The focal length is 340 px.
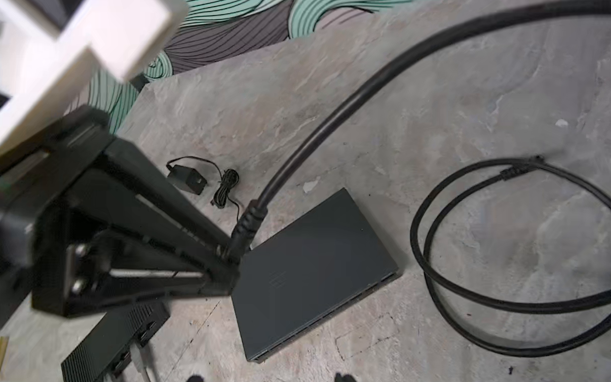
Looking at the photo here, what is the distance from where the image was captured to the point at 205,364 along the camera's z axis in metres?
0.35

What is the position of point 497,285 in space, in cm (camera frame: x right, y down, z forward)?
(14.9, 7.0, 28.8)

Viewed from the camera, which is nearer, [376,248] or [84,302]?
[84,302]

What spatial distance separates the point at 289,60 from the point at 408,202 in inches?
13.96

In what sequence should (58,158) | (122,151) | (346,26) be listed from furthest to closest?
(346,26)
(122,151)
(58,158)

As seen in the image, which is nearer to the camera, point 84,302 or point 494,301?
point 84,302

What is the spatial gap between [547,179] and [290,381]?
0.913 ft

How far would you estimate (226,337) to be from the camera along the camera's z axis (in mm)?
358

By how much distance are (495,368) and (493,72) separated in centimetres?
28.9

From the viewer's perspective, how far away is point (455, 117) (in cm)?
39.2

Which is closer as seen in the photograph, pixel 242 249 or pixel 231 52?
pixel 242 249

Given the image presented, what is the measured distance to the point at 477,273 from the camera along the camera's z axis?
0.30 m

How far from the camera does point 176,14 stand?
10.4cm

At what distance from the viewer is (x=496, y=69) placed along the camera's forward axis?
40.5 centimetres

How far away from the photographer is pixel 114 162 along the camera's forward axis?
14.4cm

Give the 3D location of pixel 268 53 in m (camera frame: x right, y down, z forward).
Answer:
(-0.072, -0.242, 0.642)

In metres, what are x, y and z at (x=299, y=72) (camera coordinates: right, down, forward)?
(-0.013, -0.182, 0.566)

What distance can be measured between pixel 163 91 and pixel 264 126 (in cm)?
37.3

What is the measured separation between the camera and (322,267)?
0.33m

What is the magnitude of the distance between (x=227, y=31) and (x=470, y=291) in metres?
0.62

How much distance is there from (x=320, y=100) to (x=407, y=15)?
170 millimetres

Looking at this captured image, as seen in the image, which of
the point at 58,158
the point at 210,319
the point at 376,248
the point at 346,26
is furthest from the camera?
the point at 346,26

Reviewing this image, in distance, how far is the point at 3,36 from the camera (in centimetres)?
10.5
